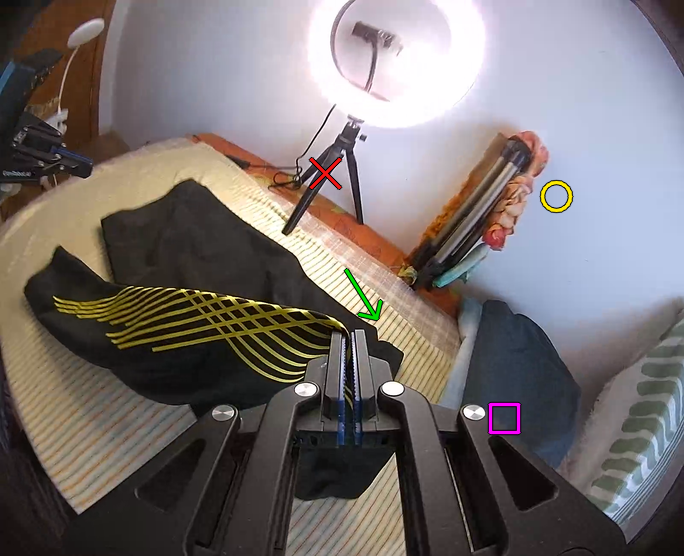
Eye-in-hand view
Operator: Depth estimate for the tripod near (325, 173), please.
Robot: Around 40.5 centimetres.
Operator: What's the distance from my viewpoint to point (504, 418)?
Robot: Around 25.1 centimetres.
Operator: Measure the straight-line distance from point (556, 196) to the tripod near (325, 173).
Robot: Around 39.2 centimetres.
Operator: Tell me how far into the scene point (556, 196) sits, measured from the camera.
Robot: Around 31.9 centimetres.
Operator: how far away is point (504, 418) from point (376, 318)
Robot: Around 23.3 centimetres.
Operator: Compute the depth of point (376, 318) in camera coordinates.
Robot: Around 37.5 centimetres.
